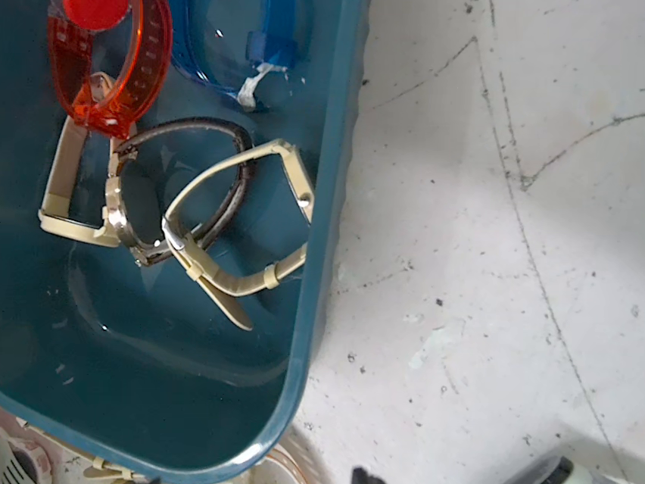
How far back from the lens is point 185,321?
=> ~238 millimetres
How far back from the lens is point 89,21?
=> ~224 millimetres
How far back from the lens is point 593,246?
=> ~194 millimetres
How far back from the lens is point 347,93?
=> ~149 millimetres
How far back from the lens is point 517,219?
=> ~200 millimetres
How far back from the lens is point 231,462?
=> ~162 millimetres
